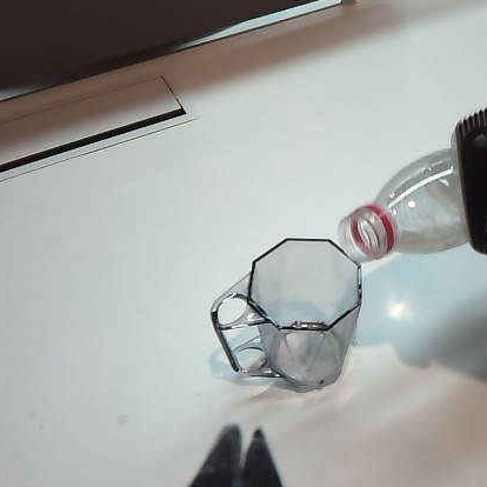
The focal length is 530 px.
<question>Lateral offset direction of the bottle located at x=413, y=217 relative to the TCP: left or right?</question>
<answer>right</answer>
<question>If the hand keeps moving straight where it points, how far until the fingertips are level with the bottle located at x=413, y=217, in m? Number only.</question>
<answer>0.220</answer>
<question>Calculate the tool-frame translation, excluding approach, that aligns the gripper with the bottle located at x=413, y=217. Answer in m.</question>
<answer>0.077 right, 0.065 down</answer>
